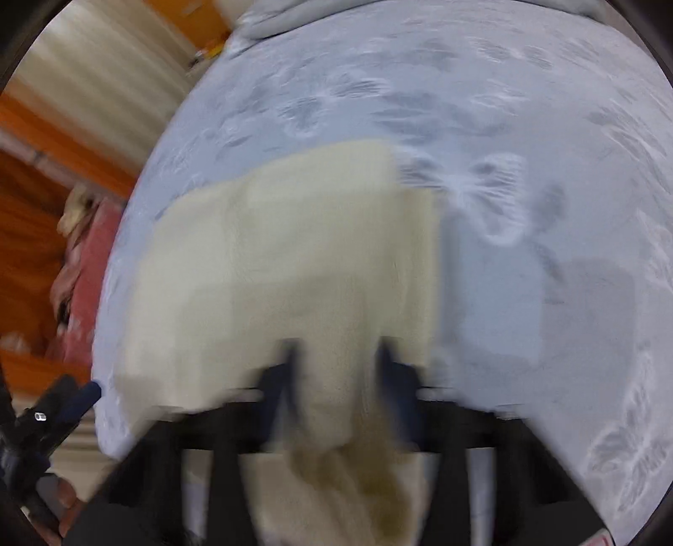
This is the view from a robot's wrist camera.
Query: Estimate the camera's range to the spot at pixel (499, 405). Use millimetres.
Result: I'd estimate 113 mm.
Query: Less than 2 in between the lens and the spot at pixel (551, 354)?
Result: no
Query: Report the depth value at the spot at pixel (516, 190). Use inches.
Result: Roughly 5.9 in from the viewpoint.
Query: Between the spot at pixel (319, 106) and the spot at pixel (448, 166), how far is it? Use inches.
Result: Close to 7.5 in.
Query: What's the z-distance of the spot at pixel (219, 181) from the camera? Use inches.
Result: Estimated at 11.5 in.
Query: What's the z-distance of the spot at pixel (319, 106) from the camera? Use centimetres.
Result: About 26.9 cm.
